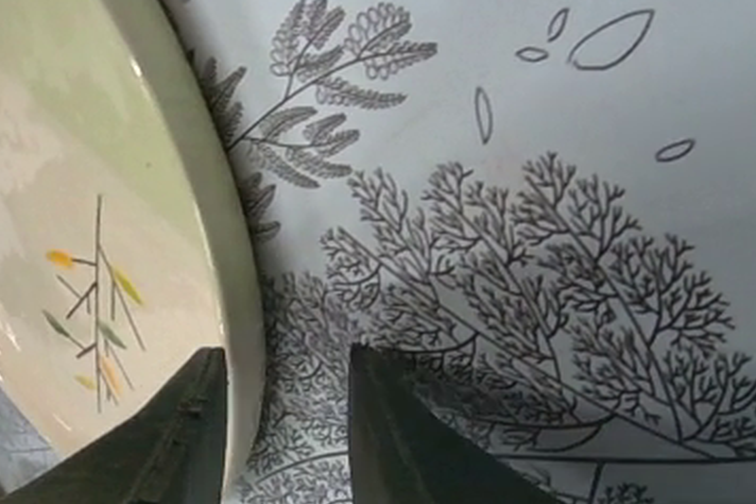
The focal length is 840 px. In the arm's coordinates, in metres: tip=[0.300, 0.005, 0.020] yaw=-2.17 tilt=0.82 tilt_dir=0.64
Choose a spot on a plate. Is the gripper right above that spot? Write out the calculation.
Plate: pixel (22, 98)
Where the gripper would land: (336, 332)
Error right in the image ≈ -0.100 m
Error up in the image ≈ 0.015 m
Image right, in the arm's axes = (cos(yaw), sin(yaw)) = (cos(-2.17), sin(-2.17)) = (-0.564, -0.826)
Image up, in the arm's axes = (-sin(yaw), cos(yaw)) = (0.826, -0.564)
Move = error right * image right + error up * image up = -0.100 * (-0.564, -0.826) + 0.015 * (0.826, -0.564) = (0.069, 0.074) m
New position = tip + move = (0.300, 0.005) + (0.069, 0.074) = (0.369, 0.079) m
Length of the move = sqrt(0.069^2 + 0.074^2) = 0.101 m
Lined up (within 0.02 m)? 0.101 >= 0.02, so no
